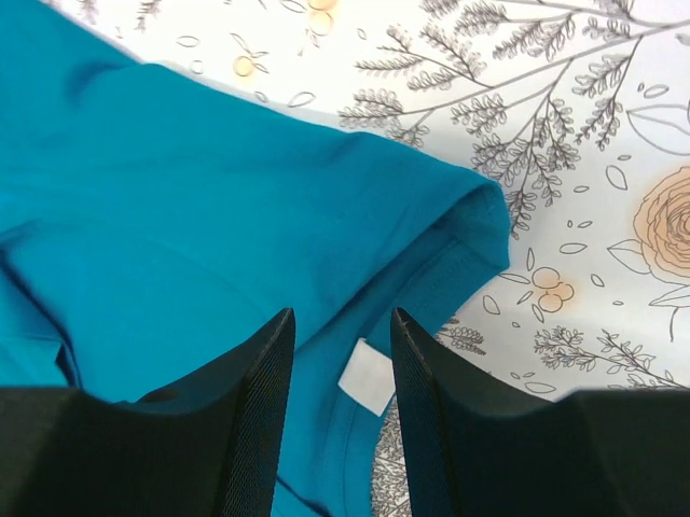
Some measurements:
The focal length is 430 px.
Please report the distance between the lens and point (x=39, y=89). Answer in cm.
20.4 cm from the camera.
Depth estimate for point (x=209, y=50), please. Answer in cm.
Around 17.8 cm.
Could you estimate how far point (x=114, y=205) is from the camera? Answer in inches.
Around 7.9 in.
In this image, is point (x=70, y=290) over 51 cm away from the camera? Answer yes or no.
no
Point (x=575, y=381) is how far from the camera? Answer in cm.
Point (x=575, y=381) sits about 16.3 cm away.
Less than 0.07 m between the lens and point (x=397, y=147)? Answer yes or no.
no
